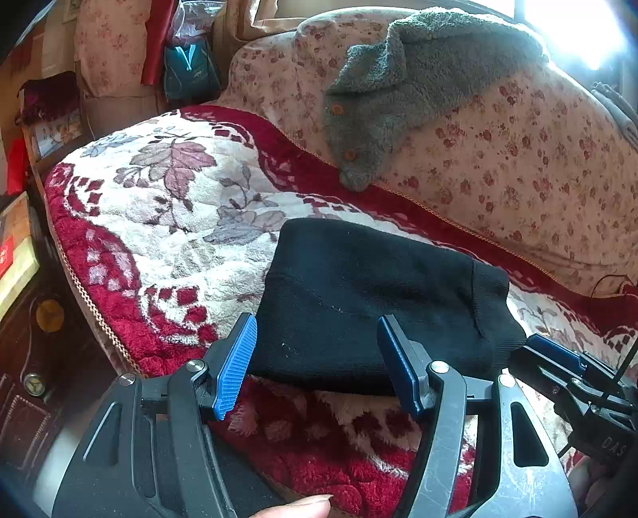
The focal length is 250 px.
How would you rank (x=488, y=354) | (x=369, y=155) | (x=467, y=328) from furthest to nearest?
(x=369, y=155)
(x=467, y=328)
(x=488, y=354)

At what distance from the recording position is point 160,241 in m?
0.29

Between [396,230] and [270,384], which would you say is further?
[396,230]

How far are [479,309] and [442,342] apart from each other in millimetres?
58

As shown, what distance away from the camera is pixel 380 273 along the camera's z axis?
0.20 m

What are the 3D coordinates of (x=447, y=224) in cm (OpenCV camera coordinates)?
(26.3, -7.2, 43.8)

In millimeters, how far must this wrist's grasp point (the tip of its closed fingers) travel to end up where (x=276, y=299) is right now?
41

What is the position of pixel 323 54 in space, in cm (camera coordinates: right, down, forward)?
(1.9, -53.0, 46.5)

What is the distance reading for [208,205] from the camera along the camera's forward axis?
35.5 cm

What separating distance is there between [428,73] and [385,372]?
0.56 meters

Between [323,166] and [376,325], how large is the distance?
0.41 metres

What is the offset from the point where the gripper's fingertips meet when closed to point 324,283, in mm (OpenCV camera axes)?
(7, -18, 53)

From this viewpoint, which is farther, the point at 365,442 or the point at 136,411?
the point at 365,442

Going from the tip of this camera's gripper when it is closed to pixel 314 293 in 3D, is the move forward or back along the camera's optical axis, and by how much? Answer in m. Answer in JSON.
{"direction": "forward", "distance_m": 0.043}

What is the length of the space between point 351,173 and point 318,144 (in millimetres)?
122

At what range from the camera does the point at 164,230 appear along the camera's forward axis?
0.972 feet

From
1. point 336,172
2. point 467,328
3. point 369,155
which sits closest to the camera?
point 467,328

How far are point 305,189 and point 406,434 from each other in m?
0.43

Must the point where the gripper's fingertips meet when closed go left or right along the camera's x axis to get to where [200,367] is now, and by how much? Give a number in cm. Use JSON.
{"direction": "left", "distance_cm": 4.0}

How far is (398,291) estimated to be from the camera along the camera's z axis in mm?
196

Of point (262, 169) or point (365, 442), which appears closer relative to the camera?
point (365, 442)

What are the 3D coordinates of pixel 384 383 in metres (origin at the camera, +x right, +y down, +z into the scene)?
(0.043, 0.077, 0.136)

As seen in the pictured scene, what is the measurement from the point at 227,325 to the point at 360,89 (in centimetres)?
50.4

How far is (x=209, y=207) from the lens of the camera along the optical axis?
0.36 meters

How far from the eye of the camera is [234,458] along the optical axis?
0.449 feet

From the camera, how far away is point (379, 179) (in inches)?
18.81

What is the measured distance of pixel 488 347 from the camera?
139mm
